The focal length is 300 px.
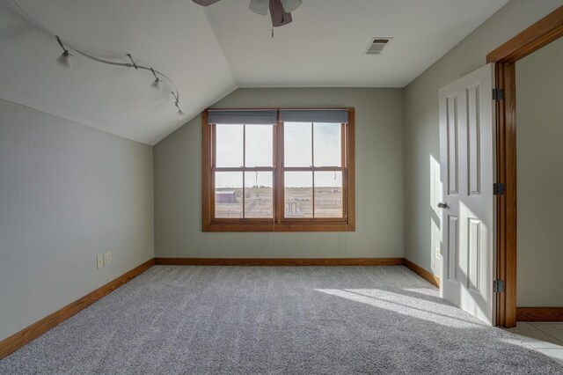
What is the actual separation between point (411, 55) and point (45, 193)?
11.6 feet

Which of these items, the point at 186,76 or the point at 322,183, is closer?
the point at 186,76

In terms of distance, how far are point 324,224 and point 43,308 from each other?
120 inches

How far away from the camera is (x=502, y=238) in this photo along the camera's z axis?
7.59 ft

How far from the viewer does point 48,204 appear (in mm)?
2330

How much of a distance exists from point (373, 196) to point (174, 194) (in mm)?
2730

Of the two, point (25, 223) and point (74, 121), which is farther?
point (74, 121)

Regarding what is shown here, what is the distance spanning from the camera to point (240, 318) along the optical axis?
8.13 ft

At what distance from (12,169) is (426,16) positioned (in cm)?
324

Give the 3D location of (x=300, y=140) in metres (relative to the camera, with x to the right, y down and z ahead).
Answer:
(0.26, -0.66, 4.23)

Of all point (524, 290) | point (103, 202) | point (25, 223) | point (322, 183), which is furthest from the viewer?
point (322, 183)

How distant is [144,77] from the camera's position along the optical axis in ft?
8.79

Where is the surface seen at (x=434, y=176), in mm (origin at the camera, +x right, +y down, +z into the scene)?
(1711, -123, 3395)

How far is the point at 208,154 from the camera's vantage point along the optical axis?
13.7ft

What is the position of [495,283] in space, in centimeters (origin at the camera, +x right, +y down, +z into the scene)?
(165, 74, 234)

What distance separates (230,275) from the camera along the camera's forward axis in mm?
3701

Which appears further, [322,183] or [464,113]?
[322,183]

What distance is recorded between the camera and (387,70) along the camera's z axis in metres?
3.56

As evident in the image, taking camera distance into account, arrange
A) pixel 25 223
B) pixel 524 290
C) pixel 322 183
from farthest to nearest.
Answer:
1. pixel 322 183
2. pixel 524 290
3. pixel 25 223

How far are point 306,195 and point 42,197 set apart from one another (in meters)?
2.90

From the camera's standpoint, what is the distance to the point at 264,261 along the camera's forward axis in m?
4.13

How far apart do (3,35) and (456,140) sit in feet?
10.7

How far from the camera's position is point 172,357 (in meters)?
1.90
